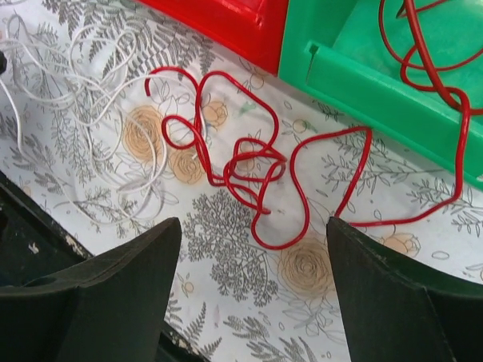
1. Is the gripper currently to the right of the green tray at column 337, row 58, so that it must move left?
No
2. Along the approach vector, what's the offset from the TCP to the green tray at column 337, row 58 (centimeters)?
~4.8 cm
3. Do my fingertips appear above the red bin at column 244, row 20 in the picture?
No
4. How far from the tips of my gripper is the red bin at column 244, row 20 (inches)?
~3.8 in
